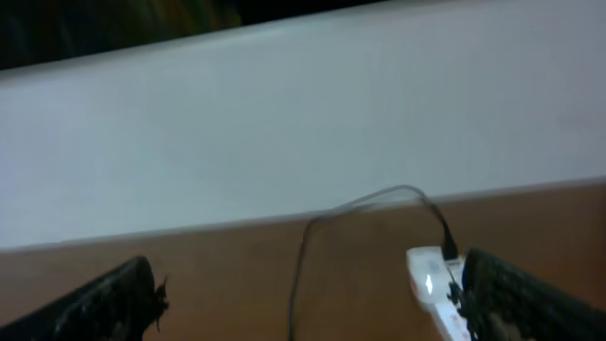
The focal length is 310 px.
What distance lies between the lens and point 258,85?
57.5 centimetres

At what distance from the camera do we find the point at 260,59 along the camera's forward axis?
0.56m

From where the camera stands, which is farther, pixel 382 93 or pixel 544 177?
pixel 544 177

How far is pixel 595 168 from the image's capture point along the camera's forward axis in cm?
59.7

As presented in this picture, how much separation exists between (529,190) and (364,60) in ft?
1.30

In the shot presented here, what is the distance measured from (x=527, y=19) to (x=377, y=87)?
0.27 meters

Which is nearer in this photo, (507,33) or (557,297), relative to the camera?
(557,297)

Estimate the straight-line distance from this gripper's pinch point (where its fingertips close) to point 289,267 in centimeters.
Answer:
40.1

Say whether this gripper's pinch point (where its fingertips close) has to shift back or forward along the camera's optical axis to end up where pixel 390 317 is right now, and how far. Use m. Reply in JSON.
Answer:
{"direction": "forward", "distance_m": 0.257}

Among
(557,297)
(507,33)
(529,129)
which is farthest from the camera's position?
(529,129)

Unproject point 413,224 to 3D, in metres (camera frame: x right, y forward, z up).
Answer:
(0.196, 0.531, -0.095)

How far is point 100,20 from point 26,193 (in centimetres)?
41.3

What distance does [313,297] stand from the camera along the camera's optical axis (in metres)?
0.41

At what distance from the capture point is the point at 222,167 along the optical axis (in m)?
0.63

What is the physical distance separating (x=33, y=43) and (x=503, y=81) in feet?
2.96

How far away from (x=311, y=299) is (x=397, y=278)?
11.8cm

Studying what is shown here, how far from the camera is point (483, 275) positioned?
0.271ft

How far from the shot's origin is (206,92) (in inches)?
22.96

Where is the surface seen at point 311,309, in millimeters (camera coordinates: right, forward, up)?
(15, 386, -177)

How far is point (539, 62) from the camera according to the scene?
0.54 metres

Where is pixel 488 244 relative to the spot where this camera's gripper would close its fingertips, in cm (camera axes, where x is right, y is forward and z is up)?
(27.5, 35.1, -7.6)

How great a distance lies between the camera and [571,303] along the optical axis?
6.2 cm

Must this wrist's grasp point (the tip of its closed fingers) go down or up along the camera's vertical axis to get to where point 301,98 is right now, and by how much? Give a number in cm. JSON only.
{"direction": "up", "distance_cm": 16.8}

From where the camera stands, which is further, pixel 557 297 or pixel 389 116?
pixel 389 116

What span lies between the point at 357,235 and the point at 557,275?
0.27 m

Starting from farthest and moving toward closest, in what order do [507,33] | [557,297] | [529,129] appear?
[529,129] > [507,33] > [557,297]

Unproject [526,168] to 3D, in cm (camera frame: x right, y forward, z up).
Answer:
(44.9, 60.2, 0.2)
